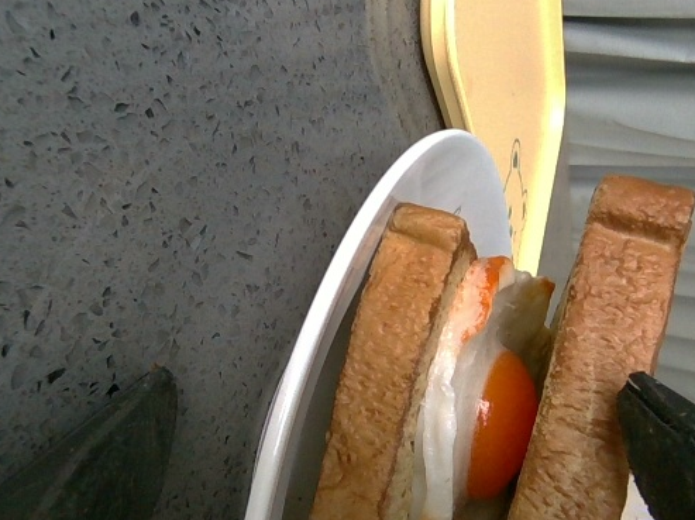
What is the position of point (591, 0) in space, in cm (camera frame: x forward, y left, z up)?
(50.3, -21.8, 23.2)

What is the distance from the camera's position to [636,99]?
58.6 cm

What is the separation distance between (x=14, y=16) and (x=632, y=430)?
0.115 metres

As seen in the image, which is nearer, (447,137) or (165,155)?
(165,155)

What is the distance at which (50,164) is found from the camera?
0.080 m

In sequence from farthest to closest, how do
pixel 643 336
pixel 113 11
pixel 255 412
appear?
pixel 255 412 → pixel 643 336 → pixel 113 11

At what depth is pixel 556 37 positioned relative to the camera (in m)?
0.434

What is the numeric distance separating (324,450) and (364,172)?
0.279 feet

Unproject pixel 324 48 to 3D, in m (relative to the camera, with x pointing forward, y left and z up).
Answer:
(0.144, 0.006, 0.054)

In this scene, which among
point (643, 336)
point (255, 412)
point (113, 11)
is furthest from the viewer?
point (255, 412)

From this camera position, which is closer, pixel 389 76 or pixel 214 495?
pixel 214 495

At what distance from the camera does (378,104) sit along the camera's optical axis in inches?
6.97

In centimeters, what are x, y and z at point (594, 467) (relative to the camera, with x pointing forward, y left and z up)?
(10.6, -4.7, -3.9)

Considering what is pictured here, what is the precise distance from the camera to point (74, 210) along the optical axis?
0.085 meters

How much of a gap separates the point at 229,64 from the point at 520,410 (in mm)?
102

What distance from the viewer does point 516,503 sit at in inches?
4.26

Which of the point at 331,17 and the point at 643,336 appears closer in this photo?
the point at 643,336

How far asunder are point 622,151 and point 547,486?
630 mm

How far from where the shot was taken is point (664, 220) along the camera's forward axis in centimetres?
11.6

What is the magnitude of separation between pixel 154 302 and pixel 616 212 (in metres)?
0.095

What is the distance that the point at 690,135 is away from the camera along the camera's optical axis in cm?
58.5

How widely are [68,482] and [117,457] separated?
10 millimetres

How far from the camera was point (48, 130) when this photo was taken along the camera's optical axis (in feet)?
0.262
